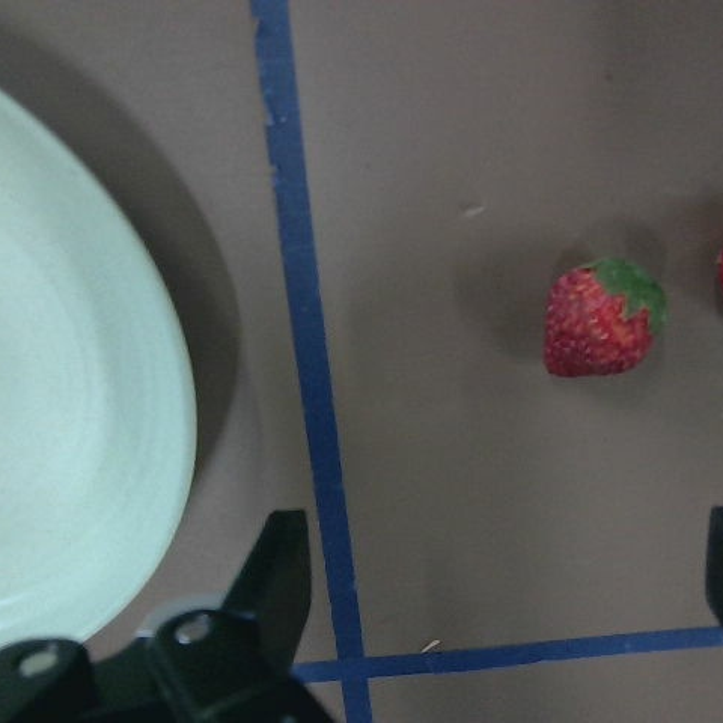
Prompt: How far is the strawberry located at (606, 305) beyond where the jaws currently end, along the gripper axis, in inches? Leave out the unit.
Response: 1.5

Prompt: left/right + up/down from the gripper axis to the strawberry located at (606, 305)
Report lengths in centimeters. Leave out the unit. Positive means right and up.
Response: +2.7, +4.6

